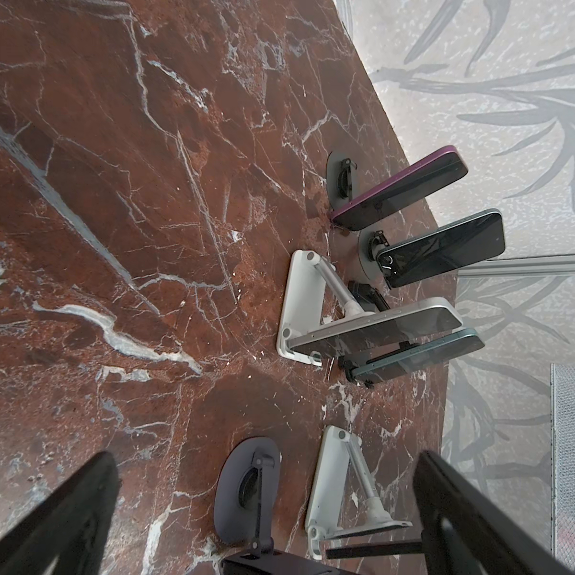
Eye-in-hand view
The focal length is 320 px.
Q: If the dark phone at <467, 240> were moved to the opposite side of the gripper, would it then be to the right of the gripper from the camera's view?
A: no
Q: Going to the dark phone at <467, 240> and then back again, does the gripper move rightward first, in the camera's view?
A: yes
